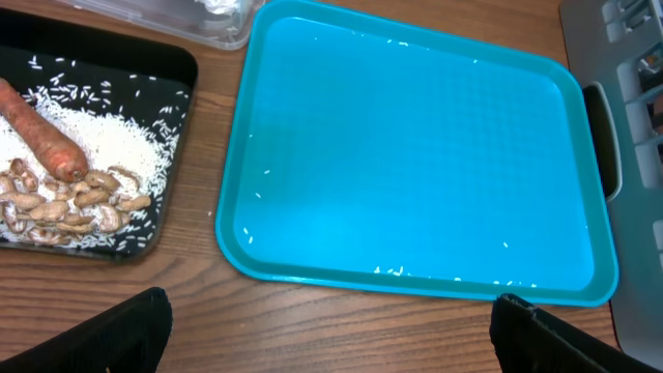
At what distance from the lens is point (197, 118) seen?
0.32 metres

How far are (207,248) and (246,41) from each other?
0.21m

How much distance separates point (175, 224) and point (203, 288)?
0.06m

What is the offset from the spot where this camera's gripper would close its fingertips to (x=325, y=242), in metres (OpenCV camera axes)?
(-0.005, 0.017, 0.212)

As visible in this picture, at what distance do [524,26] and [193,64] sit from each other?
442 mm

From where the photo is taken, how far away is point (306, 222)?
0.31m

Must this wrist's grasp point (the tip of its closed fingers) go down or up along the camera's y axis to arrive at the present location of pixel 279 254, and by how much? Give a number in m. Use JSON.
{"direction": "down", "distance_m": 0.025}

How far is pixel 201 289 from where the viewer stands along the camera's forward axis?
276 mm

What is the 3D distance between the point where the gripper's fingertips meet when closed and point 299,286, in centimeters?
20.7

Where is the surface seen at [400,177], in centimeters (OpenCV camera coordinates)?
(7.0, -1.0, 34.5)

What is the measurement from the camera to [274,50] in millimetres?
358

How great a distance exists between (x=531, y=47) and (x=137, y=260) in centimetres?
53.2

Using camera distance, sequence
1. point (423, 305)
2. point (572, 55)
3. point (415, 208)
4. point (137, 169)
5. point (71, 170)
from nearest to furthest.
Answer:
point (71, 170) → point (137, 169) → point (423, 305) → point (415, 208) → point (572, 55)

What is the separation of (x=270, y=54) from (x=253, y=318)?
0.856ft

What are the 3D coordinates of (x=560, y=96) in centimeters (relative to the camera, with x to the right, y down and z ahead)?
(29.7, -11.8, 43.3)

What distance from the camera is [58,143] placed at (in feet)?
0.84

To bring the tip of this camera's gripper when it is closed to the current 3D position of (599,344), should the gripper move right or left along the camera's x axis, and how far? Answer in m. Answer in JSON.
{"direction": "right", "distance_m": 0.053}

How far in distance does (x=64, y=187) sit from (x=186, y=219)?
0.307 feet

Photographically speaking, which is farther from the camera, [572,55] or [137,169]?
[572,55]

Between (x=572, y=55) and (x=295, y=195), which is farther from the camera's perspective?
(x=572, y=55)

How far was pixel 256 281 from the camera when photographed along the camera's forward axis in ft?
0.94

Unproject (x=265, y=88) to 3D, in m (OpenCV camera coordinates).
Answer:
(-0.068, -0.100, 0.341)

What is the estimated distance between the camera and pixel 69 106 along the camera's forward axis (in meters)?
0.29

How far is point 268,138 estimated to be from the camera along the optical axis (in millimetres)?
326

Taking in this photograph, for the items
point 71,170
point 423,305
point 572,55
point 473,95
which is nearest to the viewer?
point 71,170

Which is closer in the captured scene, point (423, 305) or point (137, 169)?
point (137, 169)

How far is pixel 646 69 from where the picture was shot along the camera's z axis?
369 millimetres
